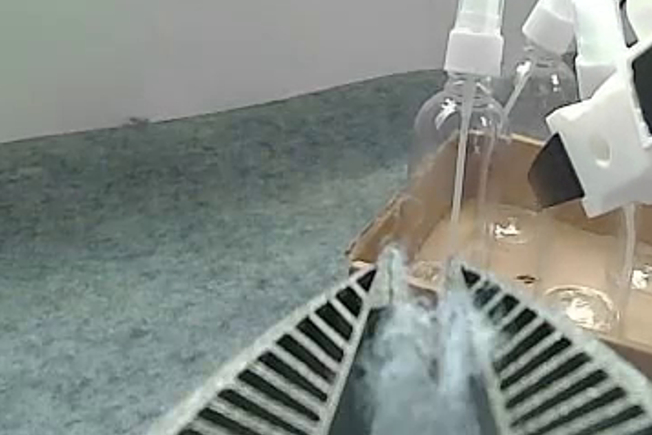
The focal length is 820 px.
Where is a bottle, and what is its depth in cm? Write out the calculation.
Position in the image: (459, 128)
Edge pixels: (415, 121), (506, 132)
Size in the image = √((506 - 415)² + (132 - 121)²) = 92 px
True size ≈ 3.9 cm
Depth = focal length · true size / size in the image = 820 · 3.9 / 92 = 34.8 cm
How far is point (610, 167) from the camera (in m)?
0.274
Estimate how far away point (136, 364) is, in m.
0.319
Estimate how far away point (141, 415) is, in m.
0.297
